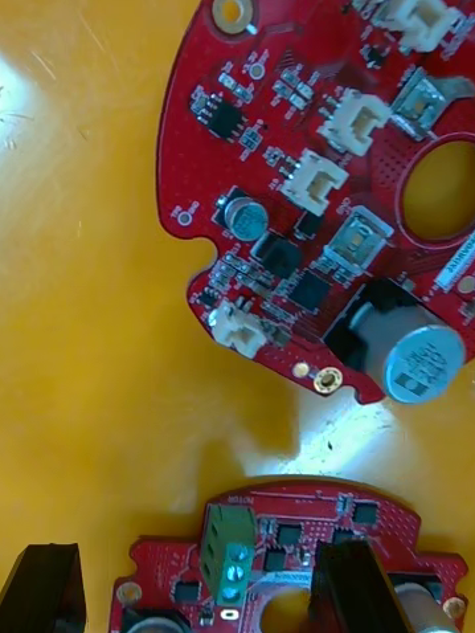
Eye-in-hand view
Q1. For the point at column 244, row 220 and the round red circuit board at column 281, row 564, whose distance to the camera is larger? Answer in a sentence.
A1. In this photo, of the point at column 244, row 220 and the round red circuit board at column 281, row 564, the more distant one is the round red circuit board at column 281, row 564.

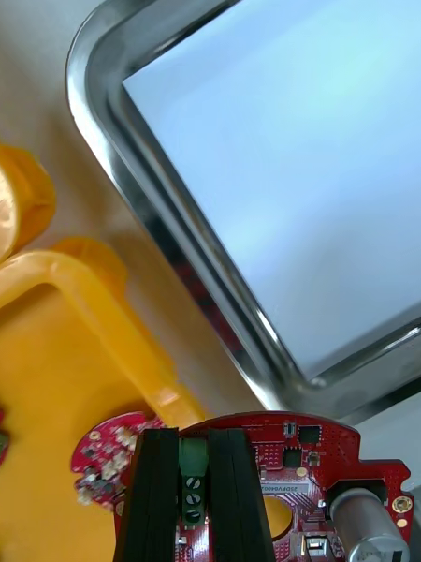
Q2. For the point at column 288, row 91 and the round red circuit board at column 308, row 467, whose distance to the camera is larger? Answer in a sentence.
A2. In this photo, of the point at column 288, row 91 and the round red circuit board at column 308, row 467, the more distant one is the point at column 288, row 91.

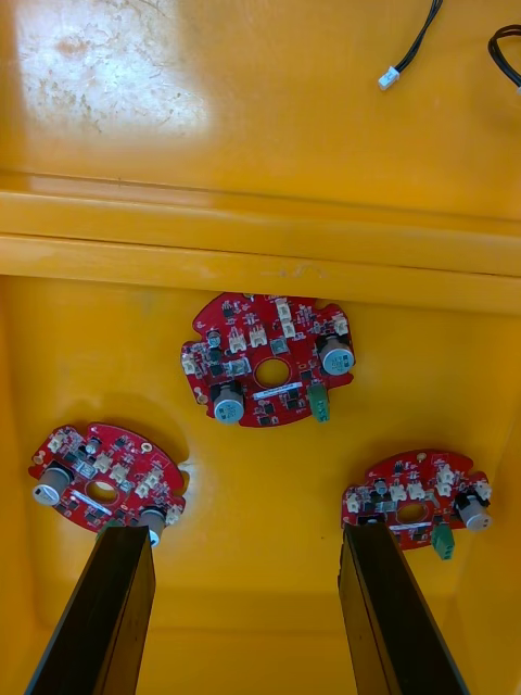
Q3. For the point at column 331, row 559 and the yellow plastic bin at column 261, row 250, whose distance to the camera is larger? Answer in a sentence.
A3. In this photo, of the point at column 331, row 559 and the yellow plastic bin at column 261, row 250, the more distant one is the point at column 331, row 559.

